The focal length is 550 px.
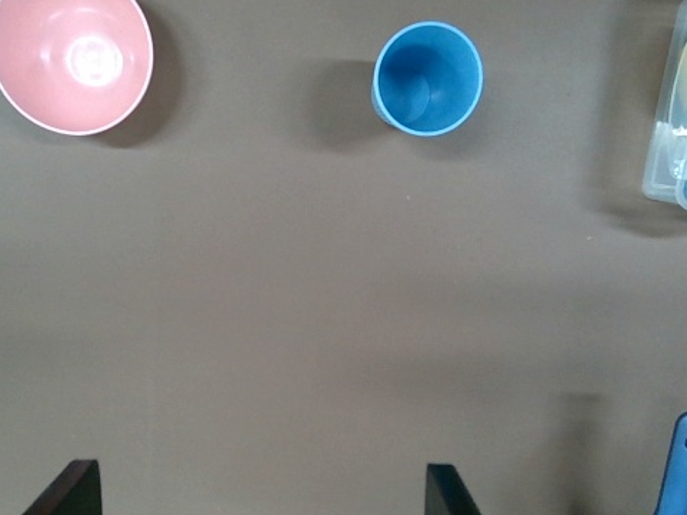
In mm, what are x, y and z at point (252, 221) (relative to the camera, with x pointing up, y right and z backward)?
(35, -89, -535)

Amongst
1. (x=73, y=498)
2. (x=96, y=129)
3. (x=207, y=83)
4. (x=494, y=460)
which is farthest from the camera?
(x=494, y=460)

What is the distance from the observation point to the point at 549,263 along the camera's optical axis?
0.57 meters

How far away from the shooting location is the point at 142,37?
45.4 centimetres

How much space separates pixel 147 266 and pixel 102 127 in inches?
5.58

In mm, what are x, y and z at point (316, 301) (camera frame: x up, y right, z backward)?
(-45, -28, -555)

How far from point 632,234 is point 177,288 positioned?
459 millimetres

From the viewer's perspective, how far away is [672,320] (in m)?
0.60

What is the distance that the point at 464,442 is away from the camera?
0.60 metres

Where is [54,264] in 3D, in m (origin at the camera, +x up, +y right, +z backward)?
(-0.007, -0.284, -0.523)

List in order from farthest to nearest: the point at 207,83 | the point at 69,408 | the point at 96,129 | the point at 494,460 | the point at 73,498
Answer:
the point at 494,460 > the point at 69,408 > the point at 207,83 > the point at 96,129 > the point at 73,498

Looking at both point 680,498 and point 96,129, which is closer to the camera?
point 96,129

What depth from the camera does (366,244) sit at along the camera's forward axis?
1.803 feet

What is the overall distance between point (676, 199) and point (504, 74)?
193 mm

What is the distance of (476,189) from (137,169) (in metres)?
0.33

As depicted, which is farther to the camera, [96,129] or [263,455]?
[263,455]

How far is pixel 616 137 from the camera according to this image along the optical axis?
0.56 metres

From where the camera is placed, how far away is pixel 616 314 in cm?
58.9

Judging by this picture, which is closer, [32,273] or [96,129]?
[96,129]

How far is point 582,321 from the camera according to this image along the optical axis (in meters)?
0.59

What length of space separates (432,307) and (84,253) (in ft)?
1.15

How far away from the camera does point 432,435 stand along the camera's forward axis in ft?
1.95

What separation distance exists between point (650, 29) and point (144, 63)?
1.521ft
